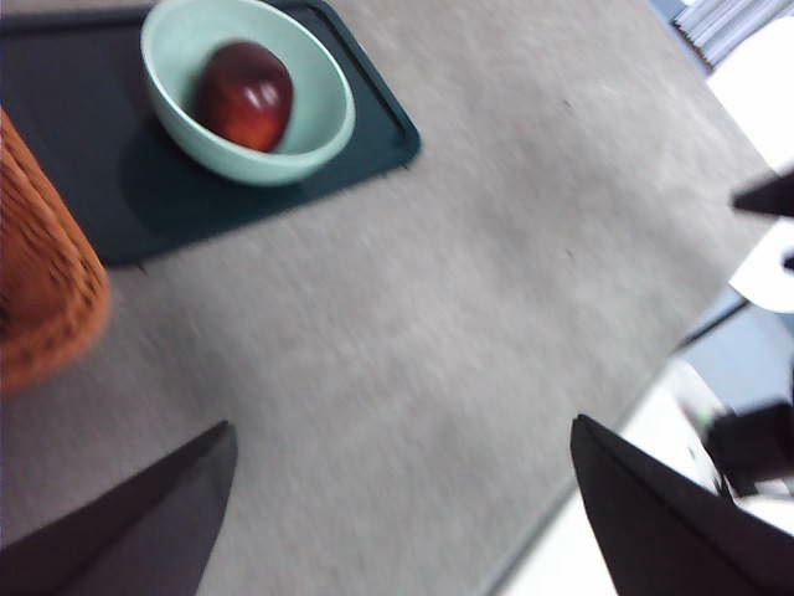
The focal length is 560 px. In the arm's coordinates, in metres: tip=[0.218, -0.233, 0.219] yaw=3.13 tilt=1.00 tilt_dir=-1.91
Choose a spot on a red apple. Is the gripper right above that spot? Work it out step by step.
Red apple: pixel (243, 92)
Where the gripper would land: (226, 559)
Error right in the picture ~ -0.044 m, after correcting for the viewing angle (in raw pixels, the point is right of the landing spot)
Error up in the picture ~ 0.230 m
Picture right, in the arm's axes = (cos(yaw), sin(yaw)) = (cos(3.13), sin(3.13)) = (-1.000, 0.012)
Picture up, in the arm's axes = (-sin(yaw), cos(yaw)) = (-0.012, -1.000)
Move = error right * picture right + error up * picture up = -0.044 * (-1.000, 0.012) + 0.230 * (-0.012, -1.000) = (0.041, -0.231) m
Goal = tip + move = (0.218, -0.233) + (0.041, -0.231) = (0.259, -0.464) m
Distance to move = sqrt(0.041**2 + (-0.231)**2) = 0.235 m
Lined up (within 0.02 m)? 0.235 >= 0.02, so no
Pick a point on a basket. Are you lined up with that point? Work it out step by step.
Basket: pixel (53, 279)
Where the gripper would land: (226, 559)
Error right in the picture ~ -0.099 m
Error up in the picture ~ 0.092 m
Picture right, in the arm's axes = (cos(yaw), sin(yaw)) = (cos(3.13), sin(3.13)) = (-1.000, 0.012)
Picture up, in the arm's axes = (-sin(yaw), cos(yaw)) = (-0.012, -1.000)
Move = error right * picture right + error up * picture up = -0.099 * (-1.000, 0.012) + 0.092 * (-0.012, -1.000) = (0.098, -0.093) m
Goal = tip + move = (0.218, -0.233) + (0.098, -0.093) = (0.316, -0.326) m
Distance to move = sqrt(0.098**2 + (-0.093)**2) = 0.135 m
Lined up (within 0.02 m)? 0.135 >= 0.02, so no
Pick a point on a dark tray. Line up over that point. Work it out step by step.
Dark tray: pixel (142, 201)
Where the gripper would land: (226, 559)
Error right in the picture ~ -0.081 m
Error up in the picture ~ 0.179 m
Picture right, in the arm's axes = (cos(yaw), sin(yaw)) = (cos(3.13), sin(3.13)) = (-1.000, 0.012)
Picture up, in the arm's axes = (-sin(yaw), cos(yaw)) = (-0.012, -1.000)
Move = error right * picture right + error up * picture up = -0.081 * (-1.000, 0.012) + 0.179 * (-0.012, -1.000) = (0.079, -0.180) m
Goal = tip + move = (0.218, -0.233) + (0.079, -0.180) = (0.297, -0.413) m
Distance to move = sqrt(0.079**2 + (-0.180)**2) = 0.197 m
Lined up already (within 0.02 m)? 0.197 >= 0.02, so no
